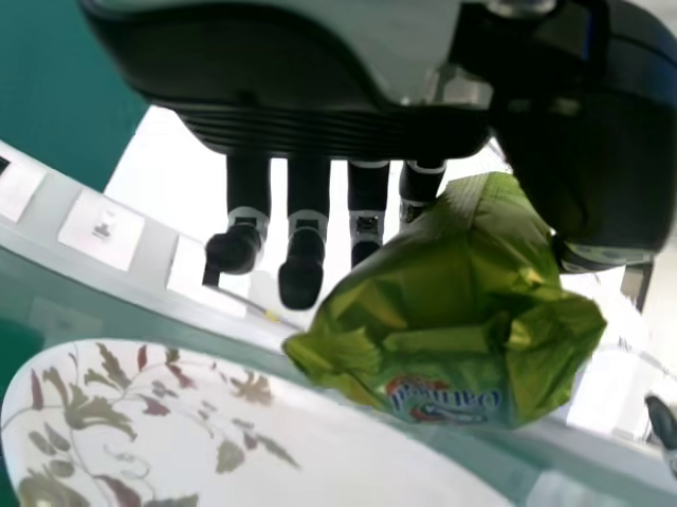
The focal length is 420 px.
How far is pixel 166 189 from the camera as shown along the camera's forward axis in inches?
17.86

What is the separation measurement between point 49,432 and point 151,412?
0.219 feet

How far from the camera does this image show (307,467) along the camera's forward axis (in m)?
0.204

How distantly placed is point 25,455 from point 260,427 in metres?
0.152

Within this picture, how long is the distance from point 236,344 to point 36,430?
320 millimetres

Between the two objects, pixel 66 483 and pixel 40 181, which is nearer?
pixel 66 483

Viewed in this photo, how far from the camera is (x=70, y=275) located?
1.090ft

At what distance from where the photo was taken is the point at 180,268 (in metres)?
0.415

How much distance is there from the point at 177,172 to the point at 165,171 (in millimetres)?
14

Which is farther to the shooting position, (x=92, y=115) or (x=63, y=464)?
(x=92, y=115)

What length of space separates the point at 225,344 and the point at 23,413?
312 millimetres

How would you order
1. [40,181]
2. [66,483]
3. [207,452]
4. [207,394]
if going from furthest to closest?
1. [40,181]
2. [207,394]
3. [207,452]
4. [66,483]

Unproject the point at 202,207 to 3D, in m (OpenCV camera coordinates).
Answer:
(-0.172, -0.041, 0.479)

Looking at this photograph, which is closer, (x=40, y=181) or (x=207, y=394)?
(x=207, y=394)

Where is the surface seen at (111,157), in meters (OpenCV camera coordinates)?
(-0.262, -0.094, 0.414)

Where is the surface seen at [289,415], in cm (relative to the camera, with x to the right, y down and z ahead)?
(-3.9, 12.0, 27.0)

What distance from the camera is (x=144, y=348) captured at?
0.243 m

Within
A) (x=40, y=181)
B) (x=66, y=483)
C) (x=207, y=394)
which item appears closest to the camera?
(x=66, y=483)

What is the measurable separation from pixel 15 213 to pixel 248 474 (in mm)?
319

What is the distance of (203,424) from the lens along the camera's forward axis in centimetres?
20.3

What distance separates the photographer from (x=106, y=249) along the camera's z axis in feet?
1.187

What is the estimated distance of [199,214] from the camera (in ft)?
1.561

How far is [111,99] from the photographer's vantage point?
41.1cm
